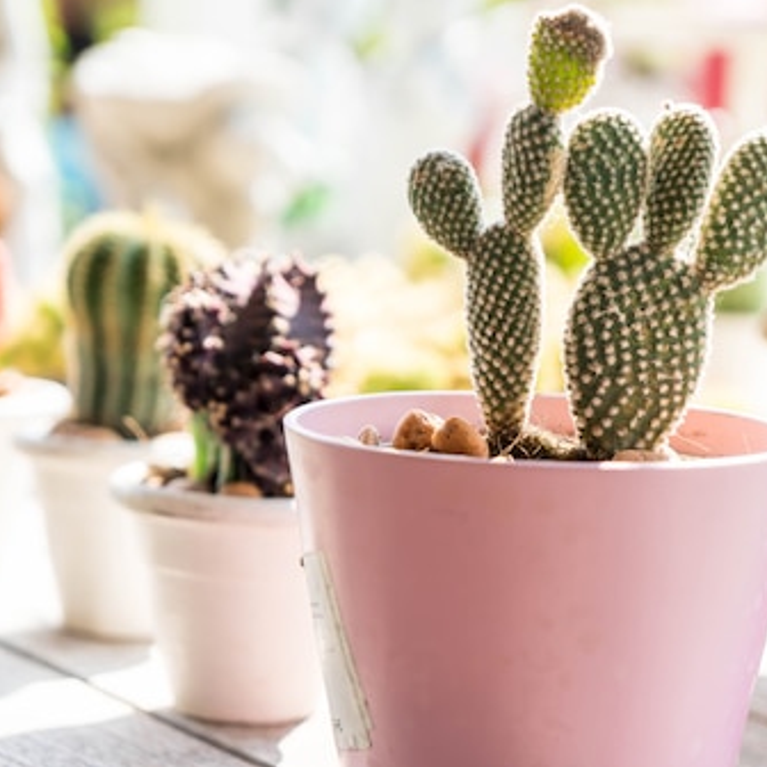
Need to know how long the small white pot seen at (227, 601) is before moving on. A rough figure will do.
Approx. 73mm.
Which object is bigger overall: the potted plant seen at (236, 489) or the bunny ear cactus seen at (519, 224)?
The potted plant.
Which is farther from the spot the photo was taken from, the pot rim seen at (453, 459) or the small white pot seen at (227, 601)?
The small white pot.
